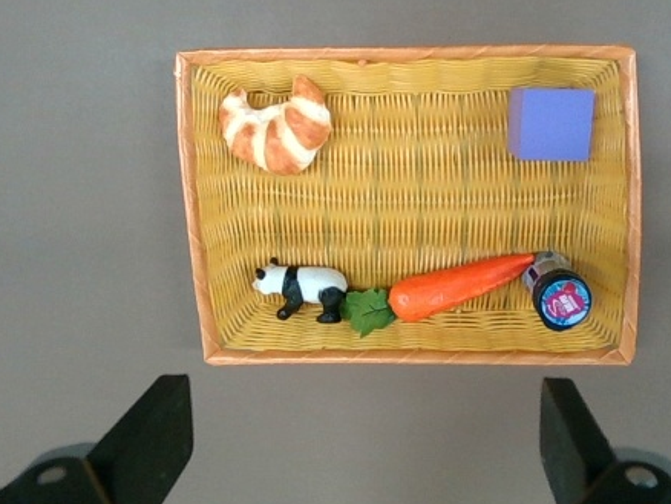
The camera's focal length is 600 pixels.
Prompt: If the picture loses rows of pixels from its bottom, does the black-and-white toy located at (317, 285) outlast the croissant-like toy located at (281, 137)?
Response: No

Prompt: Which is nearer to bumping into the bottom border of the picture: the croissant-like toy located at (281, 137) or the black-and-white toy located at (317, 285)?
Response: The black-and-white toy

